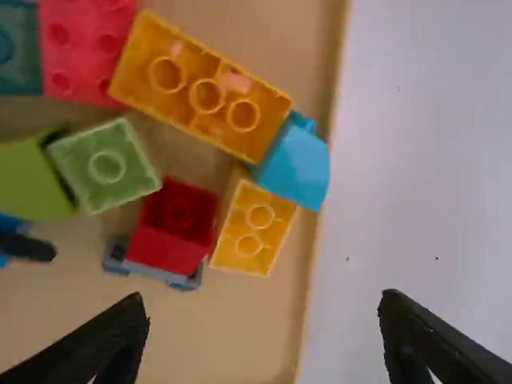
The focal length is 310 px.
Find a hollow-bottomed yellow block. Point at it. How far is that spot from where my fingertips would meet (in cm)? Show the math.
Where the fingertips would meet: at (264, 308), depth ≈ 9.5 cm
Hollow-bottomed yellow block: at (170, 76), depth ≈ 11.8 cm
Ahead = object depth - fingertip depth = 11.8 - 9.5 = 2.3 cm
Right of the fingertips ≈ -3.6 cm
Down from the fingertips ≈ -8.0 cm
Distance = √(ahead² + right² + down²) = √(2.3² + (-3.6)² + (-8.0)²) = 9.1 cm
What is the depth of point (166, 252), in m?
0.142
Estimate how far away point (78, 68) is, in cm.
11.8
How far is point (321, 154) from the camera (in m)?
0.131
